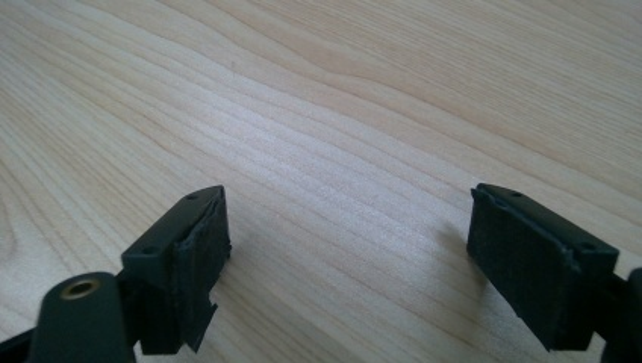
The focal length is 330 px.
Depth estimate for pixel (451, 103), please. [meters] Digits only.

0.133

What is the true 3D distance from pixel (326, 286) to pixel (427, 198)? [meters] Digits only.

0.046

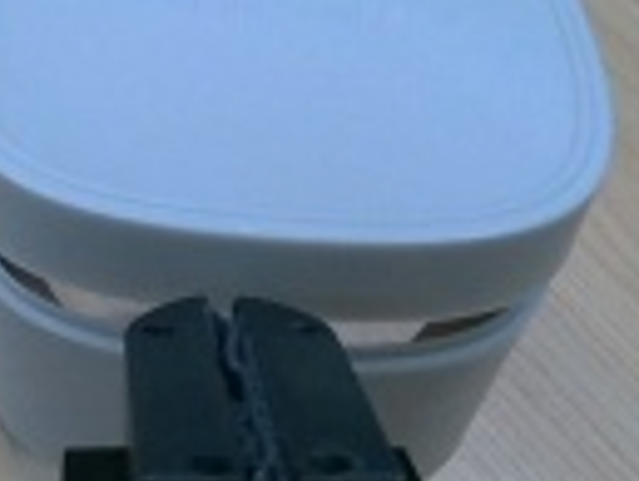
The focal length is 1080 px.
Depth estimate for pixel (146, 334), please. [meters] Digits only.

0.095

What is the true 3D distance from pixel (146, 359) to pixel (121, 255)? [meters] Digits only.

0.020

